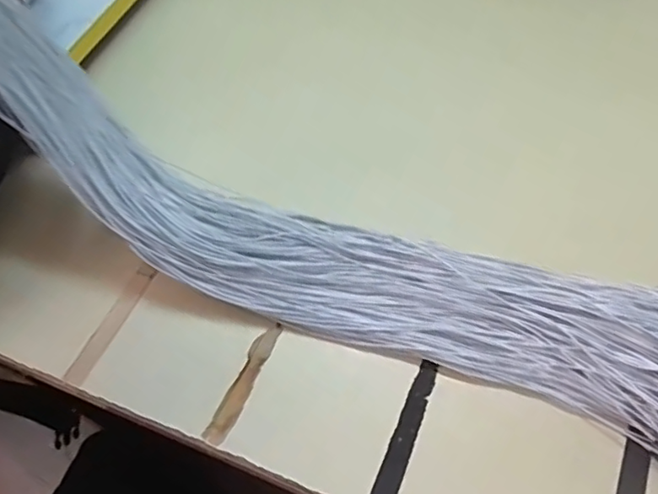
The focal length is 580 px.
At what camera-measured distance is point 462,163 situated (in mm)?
730

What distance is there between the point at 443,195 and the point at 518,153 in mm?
112

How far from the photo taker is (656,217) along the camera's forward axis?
0.723 meters

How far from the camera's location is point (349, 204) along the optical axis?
66.5 centimetres

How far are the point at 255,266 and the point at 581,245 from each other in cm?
50.9

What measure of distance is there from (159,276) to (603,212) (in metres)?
0.572

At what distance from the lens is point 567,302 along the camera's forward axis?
0.367 metres

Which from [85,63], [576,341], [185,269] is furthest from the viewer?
[85,63]

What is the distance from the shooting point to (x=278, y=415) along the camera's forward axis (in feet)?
1.292

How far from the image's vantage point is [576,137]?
0.732 m

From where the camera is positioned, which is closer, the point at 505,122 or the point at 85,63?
the point at 85,63

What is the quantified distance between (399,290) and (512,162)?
420 mm

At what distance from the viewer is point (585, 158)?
73.5 cm

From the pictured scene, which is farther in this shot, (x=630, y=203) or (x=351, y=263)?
(x=630, y=203)

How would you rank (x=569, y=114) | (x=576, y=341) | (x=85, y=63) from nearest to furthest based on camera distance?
(x=576, y=341), (x=85, y=63), (x=569, y=114)

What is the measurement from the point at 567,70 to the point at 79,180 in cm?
59.1

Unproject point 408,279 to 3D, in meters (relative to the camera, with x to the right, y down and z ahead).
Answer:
(0.054, 0.022, 0.392)

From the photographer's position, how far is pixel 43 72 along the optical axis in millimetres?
380

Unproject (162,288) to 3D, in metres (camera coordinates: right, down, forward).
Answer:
(-0.120, 0.030, 0.423)

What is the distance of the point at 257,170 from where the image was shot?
57.5cm

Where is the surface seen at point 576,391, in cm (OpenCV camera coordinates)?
(15.0, 8.7, 34.5)

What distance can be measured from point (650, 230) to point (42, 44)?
2.270 feet
